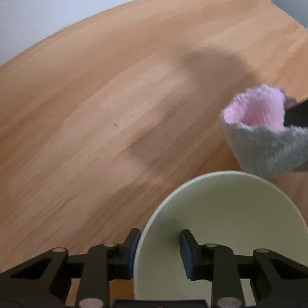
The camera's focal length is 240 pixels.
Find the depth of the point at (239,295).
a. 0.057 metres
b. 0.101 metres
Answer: a.
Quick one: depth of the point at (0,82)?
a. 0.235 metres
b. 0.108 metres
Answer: a.
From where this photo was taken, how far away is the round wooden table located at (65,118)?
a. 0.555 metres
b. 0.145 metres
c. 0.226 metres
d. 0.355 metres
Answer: c.
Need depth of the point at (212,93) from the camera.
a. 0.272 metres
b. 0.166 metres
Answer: a.
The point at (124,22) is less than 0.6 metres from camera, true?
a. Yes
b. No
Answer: a.
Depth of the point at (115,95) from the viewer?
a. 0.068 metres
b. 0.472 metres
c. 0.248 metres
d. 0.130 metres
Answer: c.
